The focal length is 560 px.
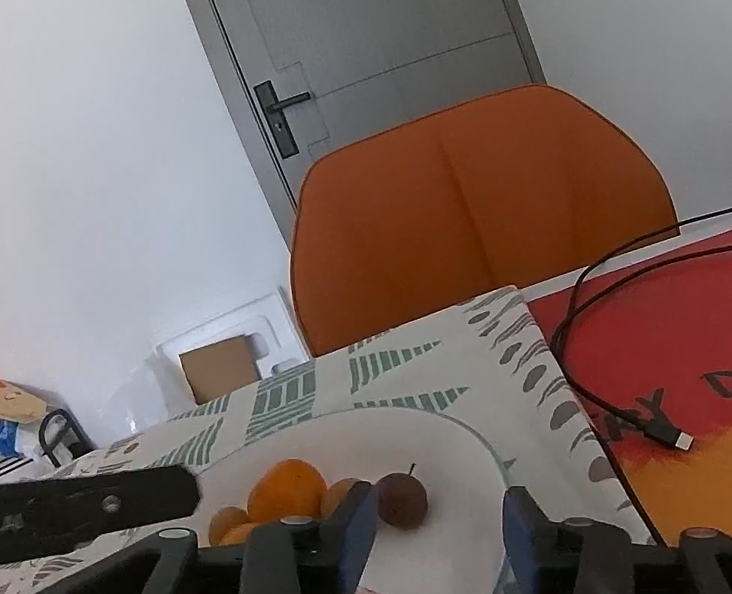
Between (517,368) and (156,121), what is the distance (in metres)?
1.543

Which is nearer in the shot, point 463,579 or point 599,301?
point 463,579

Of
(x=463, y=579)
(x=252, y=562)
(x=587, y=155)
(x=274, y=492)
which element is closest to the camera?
(x=252, y=562)

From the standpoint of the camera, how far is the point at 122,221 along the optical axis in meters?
1.638

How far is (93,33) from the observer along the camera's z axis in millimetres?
1460

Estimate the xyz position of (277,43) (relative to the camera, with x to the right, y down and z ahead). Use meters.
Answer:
(-0.270, -0.731, 1.495)

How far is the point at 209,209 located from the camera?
5.362 ft

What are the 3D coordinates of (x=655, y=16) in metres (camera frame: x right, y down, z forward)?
(0.492, -0.523, 0.823)

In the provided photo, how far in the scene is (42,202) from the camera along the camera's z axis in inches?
63.23

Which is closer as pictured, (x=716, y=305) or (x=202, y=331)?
(x=716, y=305)

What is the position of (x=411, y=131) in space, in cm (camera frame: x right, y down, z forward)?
(5.6, -22.3, 73.3)

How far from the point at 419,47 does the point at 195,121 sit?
67.5 cm

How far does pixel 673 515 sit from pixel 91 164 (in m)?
1.783

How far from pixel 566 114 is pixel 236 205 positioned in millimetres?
1166

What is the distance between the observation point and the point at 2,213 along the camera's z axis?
1.607m

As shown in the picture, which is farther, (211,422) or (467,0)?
(467,0)

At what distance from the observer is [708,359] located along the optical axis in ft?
0.883

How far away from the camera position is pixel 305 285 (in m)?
0.661

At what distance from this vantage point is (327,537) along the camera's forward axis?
0.097 metres

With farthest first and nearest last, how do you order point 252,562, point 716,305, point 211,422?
point 211,422
point 716,305
point 252,562

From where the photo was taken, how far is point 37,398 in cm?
170.9

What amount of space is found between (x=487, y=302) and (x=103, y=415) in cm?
176.5

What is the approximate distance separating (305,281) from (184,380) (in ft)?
3.987
